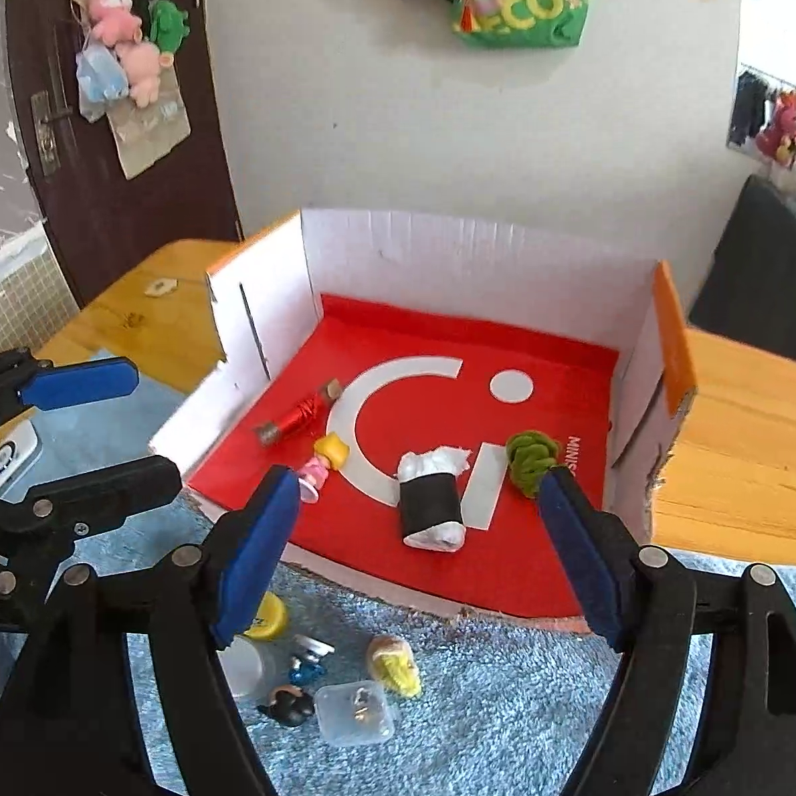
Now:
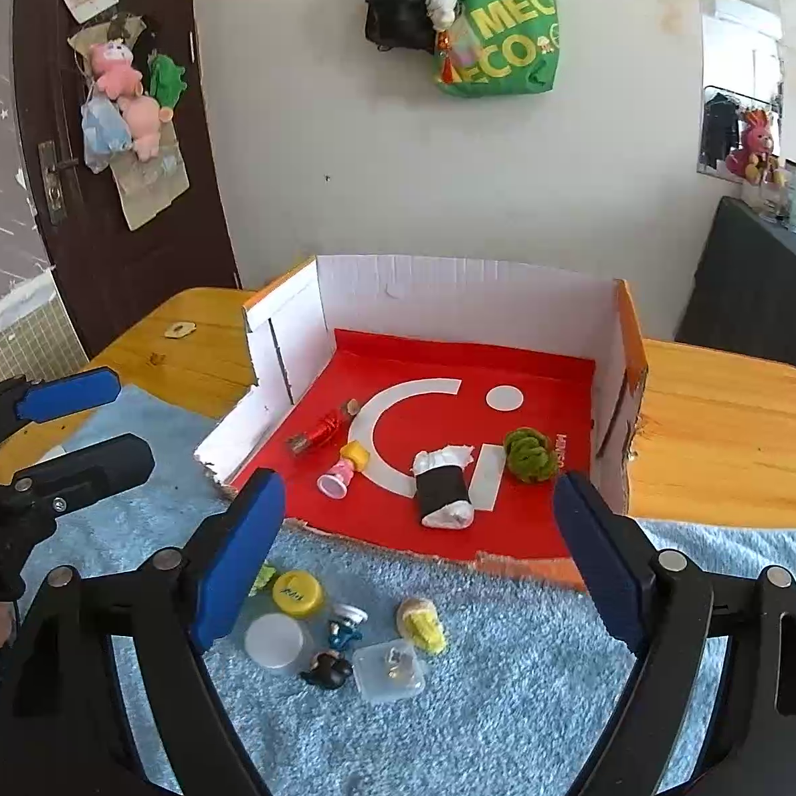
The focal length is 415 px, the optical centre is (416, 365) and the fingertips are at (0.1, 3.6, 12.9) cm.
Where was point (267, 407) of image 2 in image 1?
[238, 385]
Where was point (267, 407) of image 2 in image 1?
[238, 384]
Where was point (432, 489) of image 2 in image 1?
[418, 504]
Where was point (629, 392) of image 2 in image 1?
[665, 404]
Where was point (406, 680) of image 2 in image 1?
[374, 724]
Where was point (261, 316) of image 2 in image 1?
[230, 282]
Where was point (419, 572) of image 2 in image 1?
[396, 601]
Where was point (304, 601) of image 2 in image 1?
[265, 624]
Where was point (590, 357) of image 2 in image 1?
[613, 346]
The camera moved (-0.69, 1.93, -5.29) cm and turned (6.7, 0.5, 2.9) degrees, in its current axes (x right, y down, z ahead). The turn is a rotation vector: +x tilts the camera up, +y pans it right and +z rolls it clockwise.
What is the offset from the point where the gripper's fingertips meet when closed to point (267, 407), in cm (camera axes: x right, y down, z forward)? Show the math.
Same point in image 1: (238, 385)
Lens distortion: small
Corrected for the turn = (238, 385) rotated by (-6.7, -0.5, -2.9) degrees = (234, 444)
Parallax in y = 444 − 407 = 37 px
Pixels from centre = 444 − 365 = 79 px
Depth = (focal length × move down − pixels from centre × move ahead) / parallax = (415 × 1.93 − 79 × (-5.29)) / 37 = (800.95 − (-417.91)) / 37 = 1218.86 / 37 = 32.9 cm
Right of the camera ≈ -12.5 cm
Down from the camera ≈ 3.6 cm
Offset = (right, down, depth) − fingertips = (-12.5, 3.6, 32.9) − (0.1, 3.6, 12.9) = (-12.6, 0.0, 20.0) cm
Would closing now pinch that exact spot? no
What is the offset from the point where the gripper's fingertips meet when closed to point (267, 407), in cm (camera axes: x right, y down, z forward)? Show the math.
Same point in image 1: (238, 384)
Lens distortion: small
Corrected for the turn = (238, 384) rotated by (-6.7, -0.5, -2.9) degrees = (234, 443)
Parallax in y = 443 − 407 = 36 px
Pixels from centre = 443 − 365 = 78 px
Depth = (focal length × move down − pixels from centre × move ahead) / parallax = (415 × 1.93 − 78 × (-5.29)) / 36 = (800.95 − (-412.62)) / 36 = 1213.57 / 36 = 33.7 cm
Right of the camera ≈ -12.7 cm
Down from the camera ≈ 3.6 cm
Offset = (right, down, depth) − fingertips = (-12.7, 3.6, 33.7) − (0.1, 3.6, 12.9) = (-12.8, 0.0, 20.8) cm
Would closing now pinch that exact spot? no
